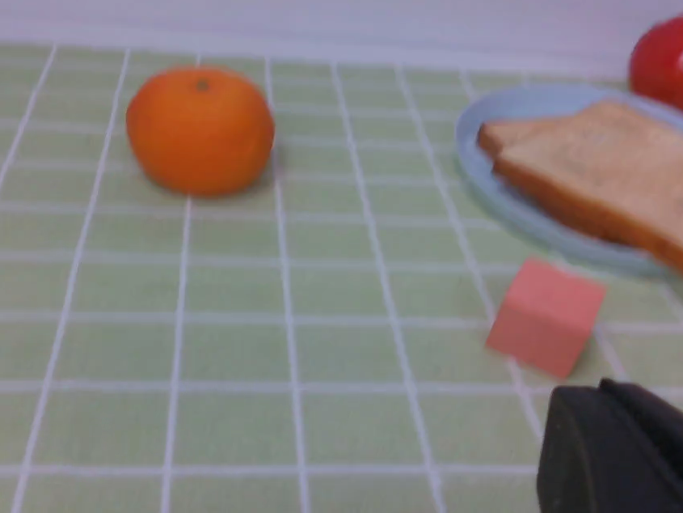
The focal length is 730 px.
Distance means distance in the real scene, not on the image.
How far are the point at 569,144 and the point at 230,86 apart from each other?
184 millimetres

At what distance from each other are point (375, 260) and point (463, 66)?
0.243 metres

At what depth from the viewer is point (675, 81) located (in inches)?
18.69

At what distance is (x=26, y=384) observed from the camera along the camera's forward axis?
0.270 m

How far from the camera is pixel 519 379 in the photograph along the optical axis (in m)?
0.309

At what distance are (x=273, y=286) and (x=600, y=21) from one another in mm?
392

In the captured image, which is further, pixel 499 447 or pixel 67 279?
pixel 67 279

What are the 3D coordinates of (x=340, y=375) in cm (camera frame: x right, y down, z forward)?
(0.0, 4.8, 29.6)

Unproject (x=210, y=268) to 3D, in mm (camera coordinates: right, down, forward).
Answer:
(-60, 5, 334)

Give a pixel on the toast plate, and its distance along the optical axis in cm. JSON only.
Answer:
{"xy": [486, 192], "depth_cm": 39.5}

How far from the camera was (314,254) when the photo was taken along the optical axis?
35.2 cm

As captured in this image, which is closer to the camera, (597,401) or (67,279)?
(597,401)

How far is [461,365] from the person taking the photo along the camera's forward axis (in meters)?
0.310

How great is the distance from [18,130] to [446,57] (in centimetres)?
30.6

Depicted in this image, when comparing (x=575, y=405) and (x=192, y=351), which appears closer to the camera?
(x=575, y=405)

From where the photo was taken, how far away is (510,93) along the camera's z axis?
1.584 ft

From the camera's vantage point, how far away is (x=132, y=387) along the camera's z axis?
10.86 inches

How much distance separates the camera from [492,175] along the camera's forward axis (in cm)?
41.0
